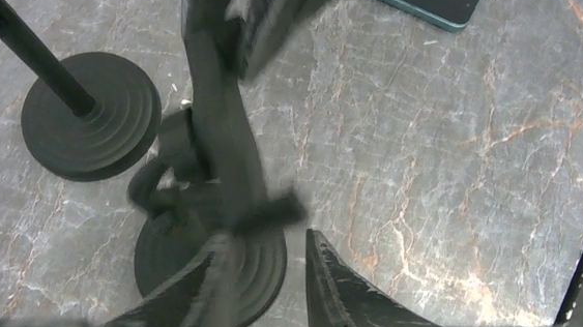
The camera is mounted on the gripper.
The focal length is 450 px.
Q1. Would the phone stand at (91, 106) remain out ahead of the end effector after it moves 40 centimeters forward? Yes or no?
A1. no

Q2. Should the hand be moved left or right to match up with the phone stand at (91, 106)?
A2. left

